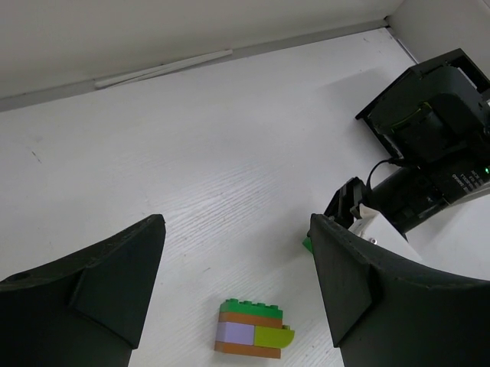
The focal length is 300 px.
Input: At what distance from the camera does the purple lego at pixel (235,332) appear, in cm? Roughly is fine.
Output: Depth: 31 centimetres.
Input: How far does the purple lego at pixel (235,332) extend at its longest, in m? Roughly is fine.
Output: 0.04 metres end to end.
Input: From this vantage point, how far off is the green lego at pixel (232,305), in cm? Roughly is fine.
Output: Close to 32 centimetres.
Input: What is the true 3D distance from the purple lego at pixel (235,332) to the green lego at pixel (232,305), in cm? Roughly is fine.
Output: About 3 centimetres apart.
